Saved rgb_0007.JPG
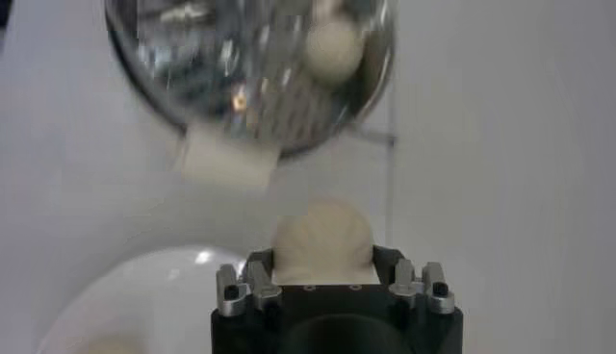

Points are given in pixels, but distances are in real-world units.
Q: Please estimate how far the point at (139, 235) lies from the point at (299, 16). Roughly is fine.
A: 35 centimetres
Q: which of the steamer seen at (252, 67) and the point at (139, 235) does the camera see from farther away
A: the point at (139, 235)
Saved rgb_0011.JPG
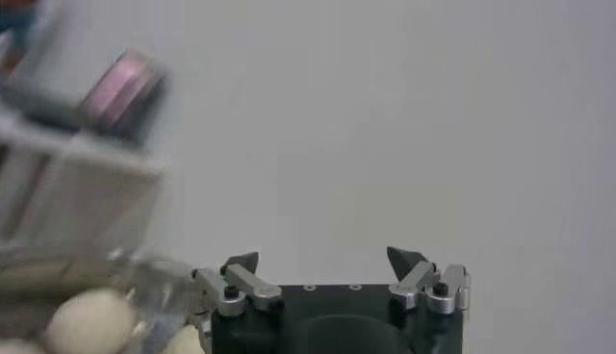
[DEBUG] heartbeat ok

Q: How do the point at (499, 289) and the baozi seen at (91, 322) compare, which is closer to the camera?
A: the baozi seen at (91, 322)
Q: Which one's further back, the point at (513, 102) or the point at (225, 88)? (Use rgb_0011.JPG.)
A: the point at (225, 88)
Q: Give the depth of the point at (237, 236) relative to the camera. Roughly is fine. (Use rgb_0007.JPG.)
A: 47 centimetres
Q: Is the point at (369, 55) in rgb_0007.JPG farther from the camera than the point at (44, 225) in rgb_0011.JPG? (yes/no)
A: no
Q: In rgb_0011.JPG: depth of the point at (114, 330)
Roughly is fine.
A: 33 centimetres
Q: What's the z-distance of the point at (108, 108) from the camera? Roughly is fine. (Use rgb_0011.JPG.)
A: 102 centimetres
